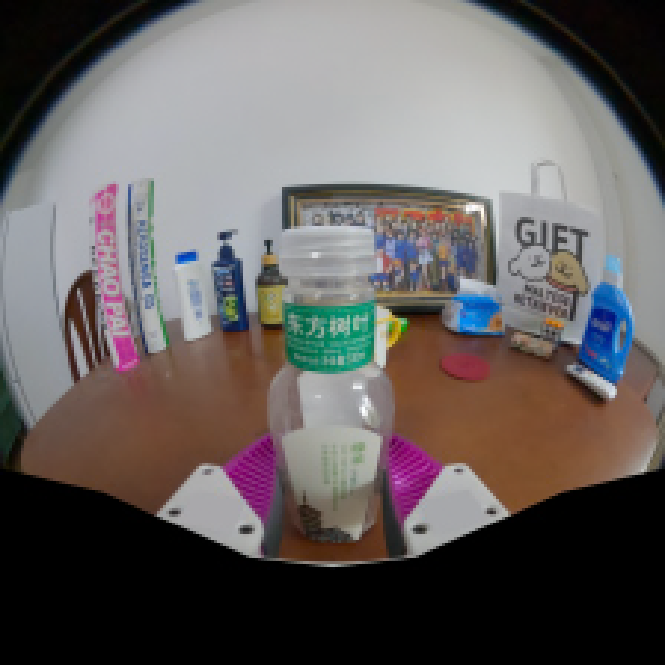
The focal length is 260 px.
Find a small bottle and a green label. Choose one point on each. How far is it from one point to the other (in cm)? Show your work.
Small bottle: at (271, 286), depth ≈ 55.7 cm
Green label: at (328, 339), depth ≈ 9.4 cm
Offset in the image plane ≈ 17.0 cm
Depth offset = 55.7 - 9.4 = 46.3 cm
Total distance = sqrt(offset in the image plane^2 + depth offset^2) = sqrt(17.0^2 + 46.3^2) = 49.3 cm
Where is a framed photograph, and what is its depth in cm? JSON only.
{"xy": [426, 241], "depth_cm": 63.8}
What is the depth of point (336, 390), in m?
0.096
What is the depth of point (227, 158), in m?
0.589
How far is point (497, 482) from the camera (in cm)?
17.5
